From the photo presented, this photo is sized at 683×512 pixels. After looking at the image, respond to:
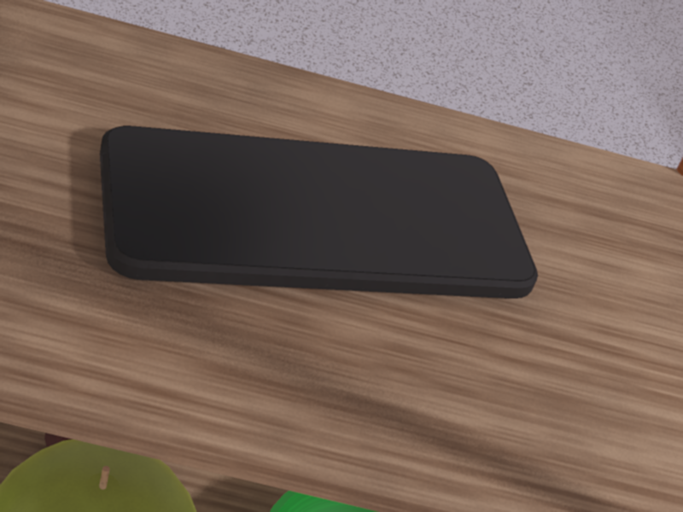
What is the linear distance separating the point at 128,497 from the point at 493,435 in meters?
0.143

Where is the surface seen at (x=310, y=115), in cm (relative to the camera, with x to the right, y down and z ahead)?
(-1.2, -5.2, 46.1)

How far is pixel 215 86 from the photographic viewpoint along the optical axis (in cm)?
46.0

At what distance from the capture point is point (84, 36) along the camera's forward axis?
1.519ft

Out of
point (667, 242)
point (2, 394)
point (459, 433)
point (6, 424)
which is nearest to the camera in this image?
point (2, 394)

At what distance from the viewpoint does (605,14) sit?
234.0cm

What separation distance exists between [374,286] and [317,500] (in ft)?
0.532

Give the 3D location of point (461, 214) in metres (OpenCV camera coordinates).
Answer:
(0.041, -0.014, 0.425)

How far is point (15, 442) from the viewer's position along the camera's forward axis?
1.749 feet

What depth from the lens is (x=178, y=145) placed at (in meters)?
0.415

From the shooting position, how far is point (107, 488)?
0.437 meters

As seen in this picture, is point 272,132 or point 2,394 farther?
point 272,132

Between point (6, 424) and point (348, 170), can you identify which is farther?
point (6, 424)

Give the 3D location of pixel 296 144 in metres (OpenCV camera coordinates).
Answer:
(-0.016, -0.039, 0.432)

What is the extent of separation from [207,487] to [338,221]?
0.602 feet

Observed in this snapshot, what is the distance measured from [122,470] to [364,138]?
0.149m

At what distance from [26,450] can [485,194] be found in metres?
0.233

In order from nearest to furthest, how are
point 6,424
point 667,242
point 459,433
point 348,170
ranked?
point 459,433
point 348,170
point 667,242
point 6,424

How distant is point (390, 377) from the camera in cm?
37.2

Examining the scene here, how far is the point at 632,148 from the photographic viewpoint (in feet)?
6.612

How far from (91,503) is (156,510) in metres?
0.023

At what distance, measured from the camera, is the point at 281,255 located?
0.388m
